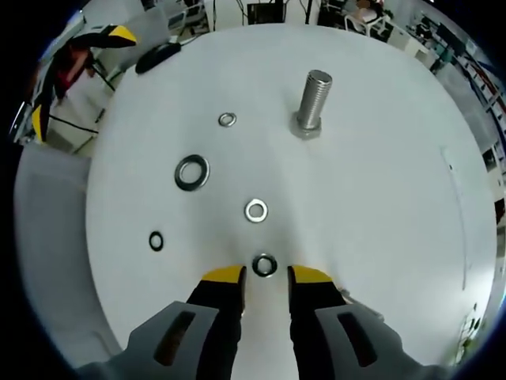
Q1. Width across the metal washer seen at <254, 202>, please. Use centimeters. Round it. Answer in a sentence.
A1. In reality, the metal washer seen at <254, 202> is 2 cm wide.

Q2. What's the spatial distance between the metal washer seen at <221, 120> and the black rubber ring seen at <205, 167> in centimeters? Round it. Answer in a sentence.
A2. The straight-line distance between the metal washer seen at <221, 120> and the black rubber ring seen at <205, 167> is 6 cm.

